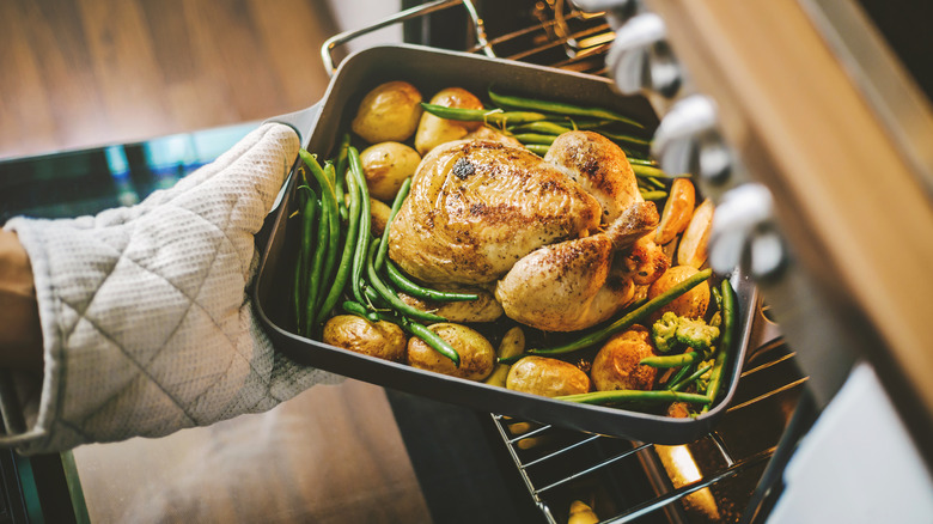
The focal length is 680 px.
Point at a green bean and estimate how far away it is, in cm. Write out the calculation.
Pixel: (628, 317)
Opposite edges: (504, 363), (712, 272)
Apparent span = sqrt((712 - 504)^2 + (363 - 272)^2) = 227 px
True span: about 15.7 cm
Distance from the camera = focal length * true span / apparent span = 680 * 15.7 / 227 = 47.0 cm
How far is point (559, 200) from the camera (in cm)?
44.6
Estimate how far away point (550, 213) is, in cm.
44.2
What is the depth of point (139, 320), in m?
0.389
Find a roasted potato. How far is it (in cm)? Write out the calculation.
Pixel: (459, 308)
Opposite edges: (398, 297), (504, 311)
Apparent span = sqrt((504 - 398)^2 + (311 - 297)^2) = 107 px
True span: about 7.5 cm
Distance from the camera = focal length * true span / apparent span = 680 * 7.5 / 107 = 47.7 cm
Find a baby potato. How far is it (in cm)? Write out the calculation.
Pixel: (463, 346)
Opposite edges: (408, 348), (494, 357)
Apparent span = sqrt((494 - 408)^2 + (357 - 348)^2) = 86 px
True span: about 5.9 cm
Distance from the camera = focal length * true span / apparent span = 680 * 5.9 / 86 = 46.7 cm
